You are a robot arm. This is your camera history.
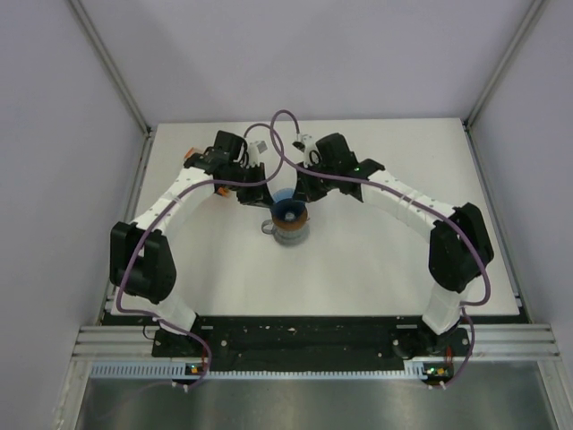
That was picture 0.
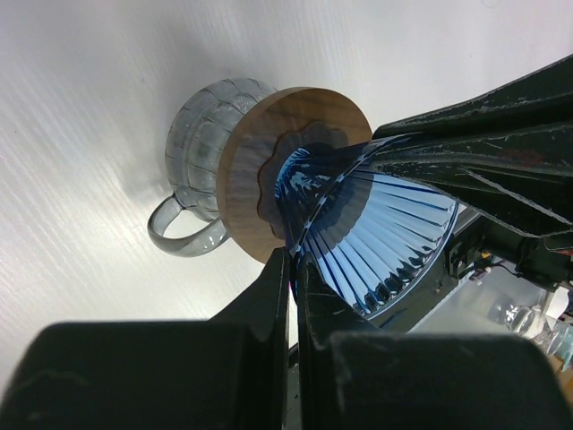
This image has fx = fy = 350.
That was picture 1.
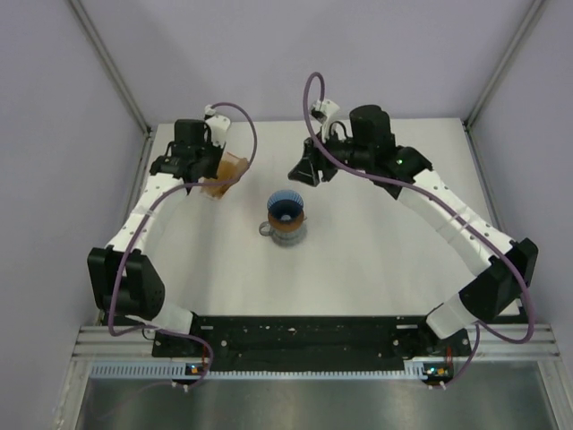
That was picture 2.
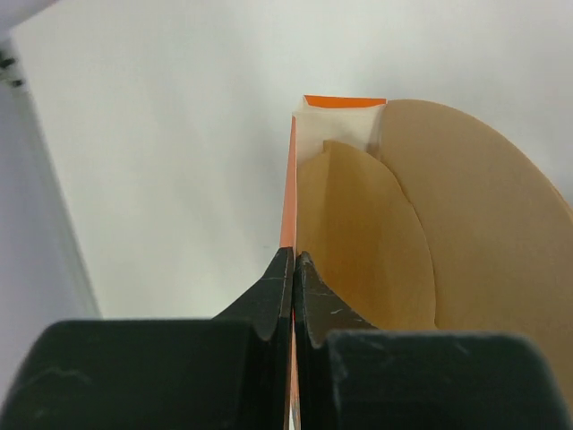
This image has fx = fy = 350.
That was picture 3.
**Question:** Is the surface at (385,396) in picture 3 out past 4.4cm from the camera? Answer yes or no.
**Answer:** no

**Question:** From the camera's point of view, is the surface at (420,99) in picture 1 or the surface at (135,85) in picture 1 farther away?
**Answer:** The surface at (420,99) in picture 1 is the farther one.

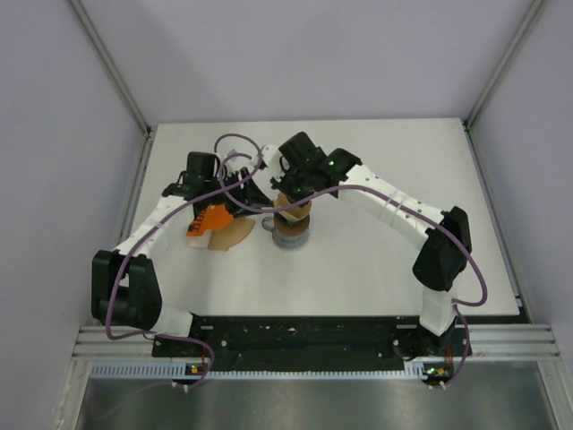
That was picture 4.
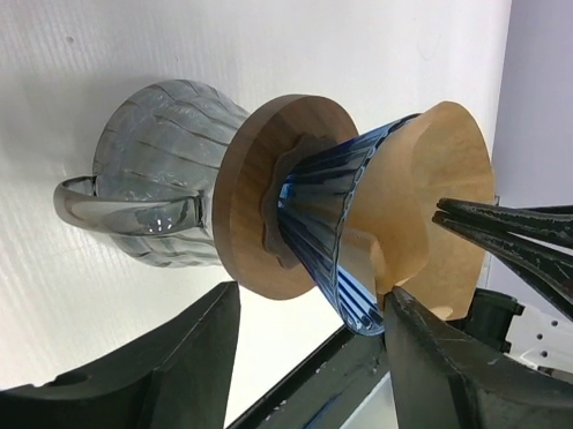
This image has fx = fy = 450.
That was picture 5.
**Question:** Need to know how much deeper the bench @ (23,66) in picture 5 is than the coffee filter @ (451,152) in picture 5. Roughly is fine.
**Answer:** 3cm more distance.

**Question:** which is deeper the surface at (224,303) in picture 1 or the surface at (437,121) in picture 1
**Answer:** The surface at (224,303) in picture 1 sits farther back.

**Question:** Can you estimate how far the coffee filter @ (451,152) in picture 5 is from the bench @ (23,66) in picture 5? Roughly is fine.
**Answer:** About 19cm, straight-line.

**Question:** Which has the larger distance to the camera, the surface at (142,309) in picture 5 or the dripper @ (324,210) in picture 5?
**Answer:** Probably the surface at (142,309) in picture 5.

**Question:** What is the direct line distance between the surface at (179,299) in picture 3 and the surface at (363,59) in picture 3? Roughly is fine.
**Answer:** Looks like 31cm.

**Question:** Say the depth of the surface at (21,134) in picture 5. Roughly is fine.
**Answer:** 22cm or so.

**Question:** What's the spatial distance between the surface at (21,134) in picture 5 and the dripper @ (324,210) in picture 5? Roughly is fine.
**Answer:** My estimate is 15cm.

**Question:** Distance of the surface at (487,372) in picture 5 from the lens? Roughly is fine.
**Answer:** The depth is 8cm.

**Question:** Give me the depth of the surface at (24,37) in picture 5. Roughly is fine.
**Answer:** I'd say 21cm.

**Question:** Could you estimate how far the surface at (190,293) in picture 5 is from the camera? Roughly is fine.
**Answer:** I'd estimate 32cm.

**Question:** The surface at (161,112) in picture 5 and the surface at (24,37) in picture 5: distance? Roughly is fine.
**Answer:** Approximately 6cm.

